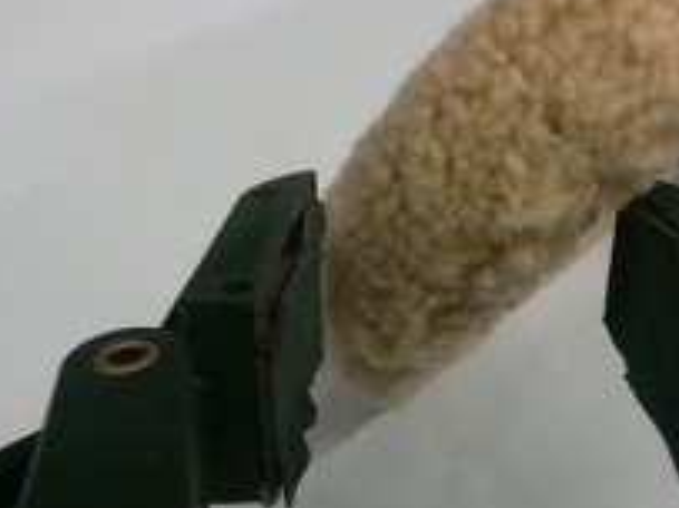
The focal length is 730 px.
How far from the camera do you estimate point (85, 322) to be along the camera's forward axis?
0.18 meters

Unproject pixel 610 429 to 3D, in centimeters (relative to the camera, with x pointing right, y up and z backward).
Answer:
(6.5, -4.2, -17.2)

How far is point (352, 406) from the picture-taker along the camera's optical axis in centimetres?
17.4

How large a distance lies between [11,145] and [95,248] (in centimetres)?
5.0

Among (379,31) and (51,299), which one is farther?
(379,31)

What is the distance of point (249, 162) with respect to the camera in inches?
8.72

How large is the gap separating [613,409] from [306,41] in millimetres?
163

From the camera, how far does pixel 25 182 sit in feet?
0.70

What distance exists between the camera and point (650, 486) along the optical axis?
0.535ft

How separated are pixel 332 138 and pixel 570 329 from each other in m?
0.09

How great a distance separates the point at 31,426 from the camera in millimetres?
169

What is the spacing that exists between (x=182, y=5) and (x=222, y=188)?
96 mm

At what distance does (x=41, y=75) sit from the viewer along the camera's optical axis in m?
0.24

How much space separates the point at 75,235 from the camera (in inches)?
7.94

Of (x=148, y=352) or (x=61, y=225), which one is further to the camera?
(x=61, y=225)

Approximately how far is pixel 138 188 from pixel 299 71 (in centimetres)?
7.1

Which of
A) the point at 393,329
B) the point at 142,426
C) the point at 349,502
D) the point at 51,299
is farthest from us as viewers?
the point at 51,299

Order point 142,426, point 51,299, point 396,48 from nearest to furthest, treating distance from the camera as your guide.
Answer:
1. point 142,426
2. point 51,299
3. point 396,48

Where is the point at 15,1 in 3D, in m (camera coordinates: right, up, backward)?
(-0.117, 0.092, -0.267)

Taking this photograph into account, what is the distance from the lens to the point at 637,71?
8.0 cm

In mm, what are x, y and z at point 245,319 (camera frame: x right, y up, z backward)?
(-9, -6, -74)

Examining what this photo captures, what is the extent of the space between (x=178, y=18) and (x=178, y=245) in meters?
0.11

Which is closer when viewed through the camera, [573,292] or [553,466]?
[553,466]
